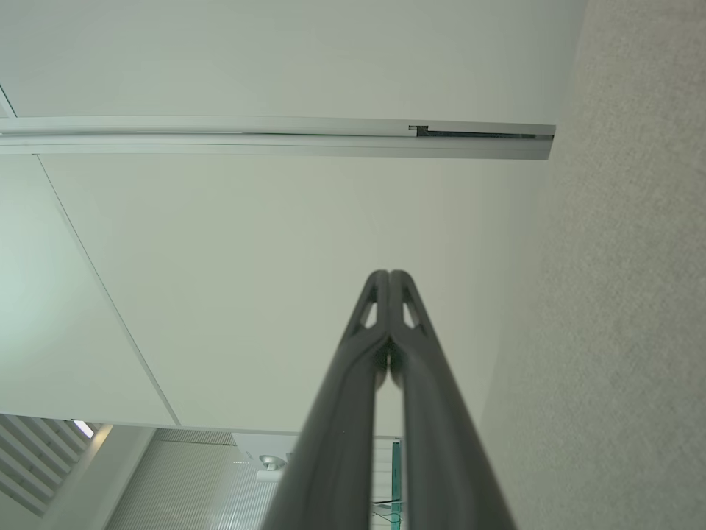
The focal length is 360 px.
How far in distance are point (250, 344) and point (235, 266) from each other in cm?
26.2

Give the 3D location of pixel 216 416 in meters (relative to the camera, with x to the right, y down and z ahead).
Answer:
(-0.460, 0.512, 1.273)

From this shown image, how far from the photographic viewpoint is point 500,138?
2.070 feet

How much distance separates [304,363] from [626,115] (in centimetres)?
97.6

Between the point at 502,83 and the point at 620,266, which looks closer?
the point at 620,266

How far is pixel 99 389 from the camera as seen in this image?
121.0cm

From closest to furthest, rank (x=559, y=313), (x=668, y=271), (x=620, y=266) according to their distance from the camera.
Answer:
1. (x=668, y=271)
2. (x=620, y=266)
3. (x=559, y=313)

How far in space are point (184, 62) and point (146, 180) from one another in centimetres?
25.5

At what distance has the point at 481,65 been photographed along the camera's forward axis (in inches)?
22.04

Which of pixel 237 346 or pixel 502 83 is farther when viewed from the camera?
pixel 237 346

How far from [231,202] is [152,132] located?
0.18m

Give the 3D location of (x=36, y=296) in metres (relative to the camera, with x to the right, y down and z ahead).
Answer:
(-0.822, 0.081, 0.999)

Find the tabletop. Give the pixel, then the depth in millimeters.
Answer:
(696, 332), 150 millimeters

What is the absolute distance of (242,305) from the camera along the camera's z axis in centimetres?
93.9

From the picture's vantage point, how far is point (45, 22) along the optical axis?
0.62m

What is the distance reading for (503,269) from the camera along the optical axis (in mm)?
785

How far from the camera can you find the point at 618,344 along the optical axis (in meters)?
0.21

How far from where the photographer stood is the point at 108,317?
1013 millimetres
